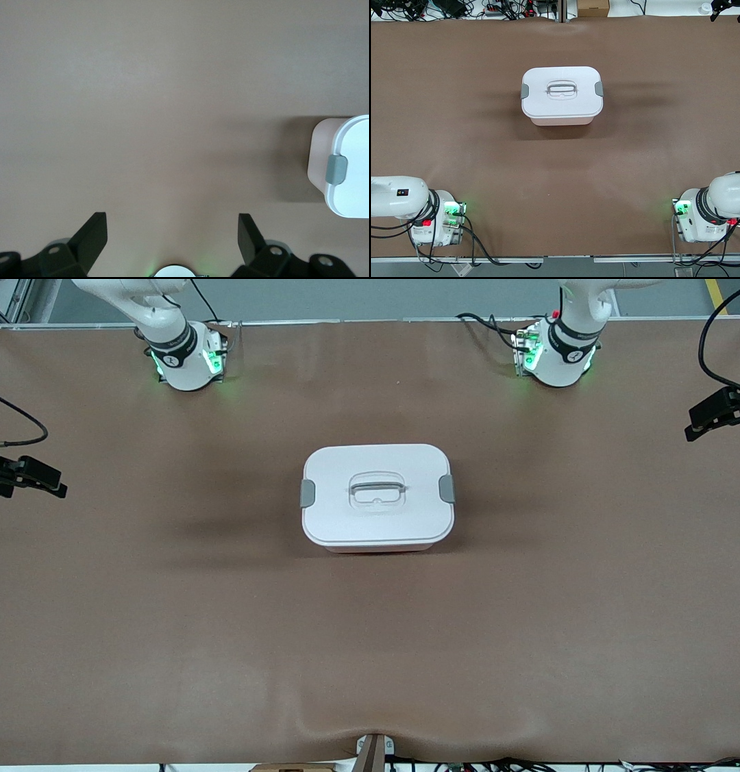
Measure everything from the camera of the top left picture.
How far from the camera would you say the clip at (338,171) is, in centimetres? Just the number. 47.6
